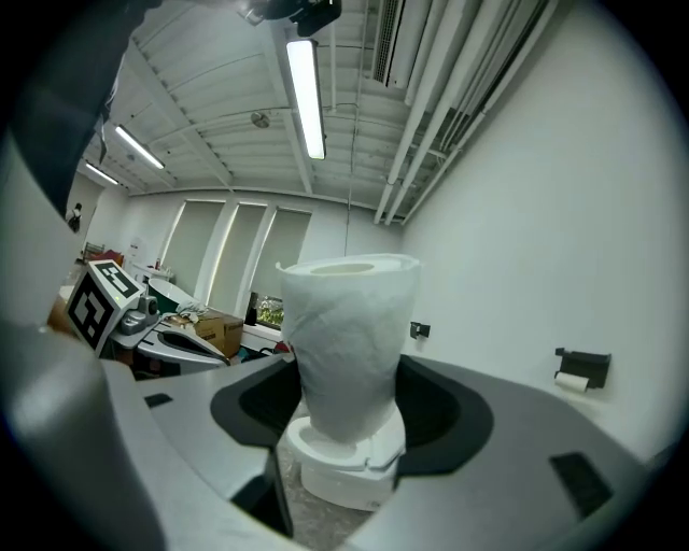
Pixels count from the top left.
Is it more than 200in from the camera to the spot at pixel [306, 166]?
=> No
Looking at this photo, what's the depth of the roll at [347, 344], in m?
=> The depth is 0.081m.
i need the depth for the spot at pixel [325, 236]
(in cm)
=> The depth is 254.3cm.
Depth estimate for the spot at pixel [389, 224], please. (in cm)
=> About 253.8cm from the camera.
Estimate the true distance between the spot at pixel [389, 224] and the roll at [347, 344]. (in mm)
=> It comes to 2689mm.
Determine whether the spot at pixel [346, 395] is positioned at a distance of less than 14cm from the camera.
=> Yes
